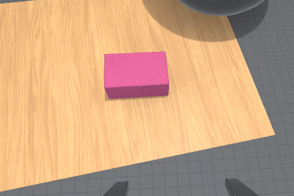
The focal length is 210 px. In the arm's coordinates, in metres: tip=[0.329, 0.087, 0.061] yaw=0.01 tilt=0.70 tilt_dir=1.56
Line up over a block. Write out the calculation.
Block: at (135, 74)
Going straight down, the gripper lands at: (170, 191)
Gap right in the picture ≈ -0.037 m
Gap up in the picture ≈ 0.121 m
Picture right, in the arm's axes = (cos(yaw), sin(yaw)) = (cos(0.01), sin(0.01)) = (1.000, 0.010)
Picture up, in the arm's axes = (-sin(yaw), cos(yaw)) = (-0.010, 1.000)
Move = gap right × picture right + gap up × picture up = -0.037 × (1.000, 0.010) + 0.121 × (-0.010, 1.000) = (-0.038, 0.121) m
New position = tip + move = (0.329, 0.087) + (-0.038, 0.121) = (0.291, 0.208) m
Length of the move = √((-0.038)² + 0.121²) = 0.127 m
Lined up before moving (within 0.02 m)? 0.127 ≥ 0.02, so no
